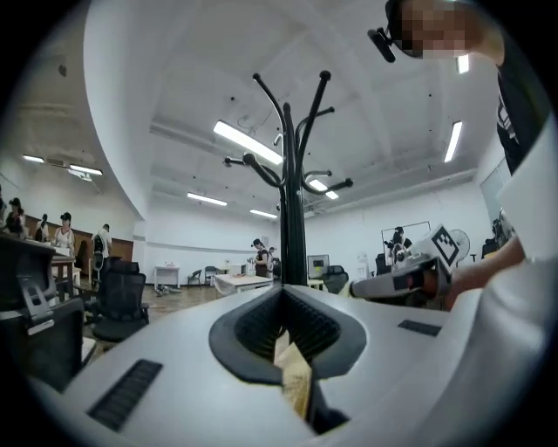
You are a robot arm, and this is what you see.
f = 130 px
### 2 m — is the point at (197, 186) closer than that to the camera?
no

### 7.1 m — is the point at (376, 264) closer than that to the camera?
yes

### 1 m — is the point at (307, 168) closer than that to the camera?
no

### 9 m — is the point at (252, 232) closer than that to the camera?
yes

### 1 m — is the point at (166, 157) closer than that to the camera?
no

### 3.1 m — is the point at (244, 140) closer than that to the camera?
yes

